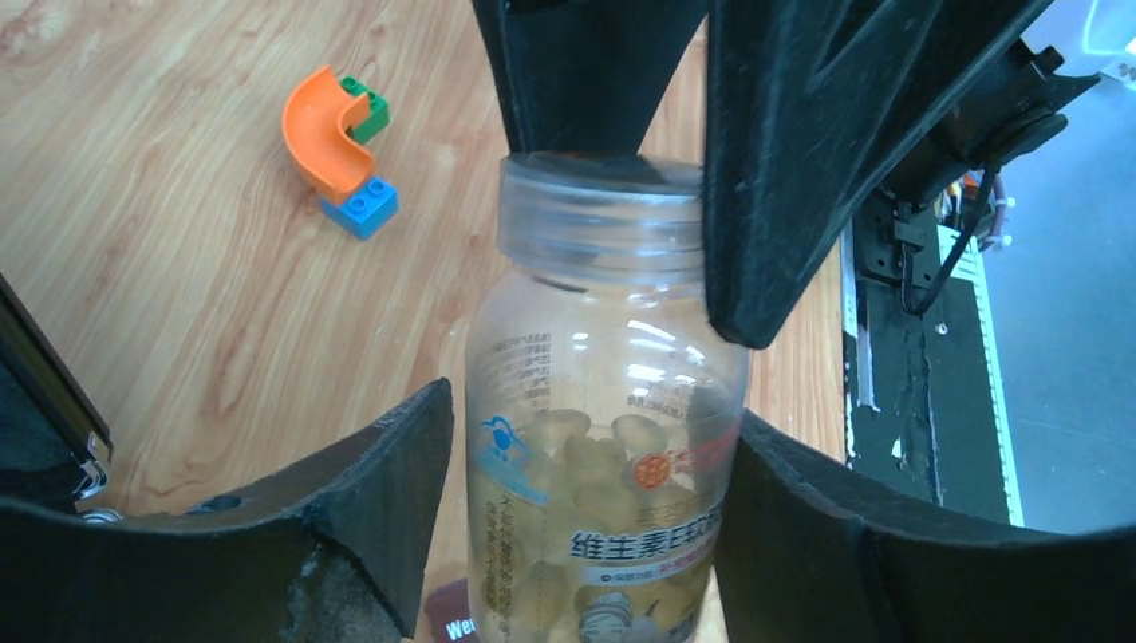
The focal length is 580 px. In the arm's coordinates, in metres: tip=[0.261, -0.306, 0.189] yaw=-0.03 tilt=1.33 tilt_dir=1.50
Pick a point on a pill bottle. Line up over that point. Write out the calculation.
Pill bottle: at (604, 374)
Going straight down, the gripper lands at: (573, 394)
Gap right in the image ≈ -0.005 m, ignoring height (the point only appears right of the landing spot because of the viewpoint)
Gap up in the image ≈ -0.017 m, ignoring height (the point only appears above the landing spot because of the viewpoint)
Image right, in the arm's axes = (cos(yaw), sin(yaw)) = (cos(-0.03), sin(-0.03)) = (1.000, -0.030)
Image up, in the arm's axes = (-sin(yaw), cos(yaw)) = (0.030, 1.000)
Move = gap right * image right + gap up * image up = -0.005 * (1.000, -0.030) + (-0.017) * (0.030, 1.000) = (-0.006, -0.017) m
Goal = tip + move = (0.261, -0.306) + (-0.006, -0.017) = (0.255, -0.323) m
Length of the move = sqrt((-0.006)^2 + (-0.017)^2) = 0.018 m
Lined up to begin with (within 0.02 m)? 0.018 < 0.02, so yes
